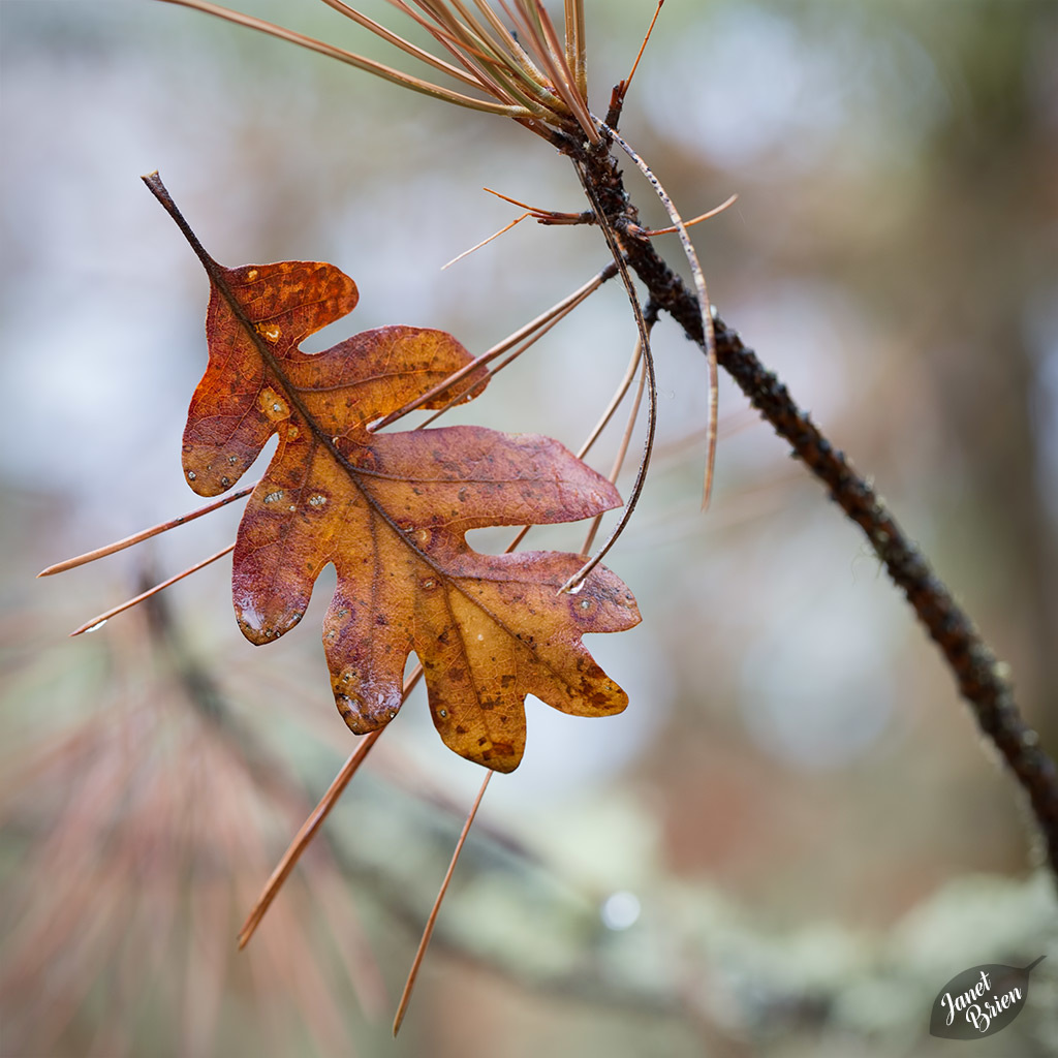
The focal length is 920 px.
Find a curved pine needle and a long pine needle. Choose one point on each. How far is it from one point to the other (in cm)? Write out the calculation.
Curved pine needle: at (651, 385), depth ≈ 16.6 cm
Long pine needle: at (436, 909), depth ≈ 18.7 cm
Difference in the image plane ≈ 11.1 cm
Depth difference = 18.7 − 16.6 = 2.1 cm
Straight-line distance = √(difference in the image plane² + depth difference²) = √(11.1² + 2.1²) = 11.3 cm
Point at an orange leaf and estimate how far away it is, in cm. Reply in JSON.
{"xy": [394, 515], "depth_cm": 17.7}
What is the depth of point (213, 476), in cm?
17.2
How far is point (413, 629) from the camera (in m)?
0.173
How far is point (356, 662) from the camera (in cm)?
16.7
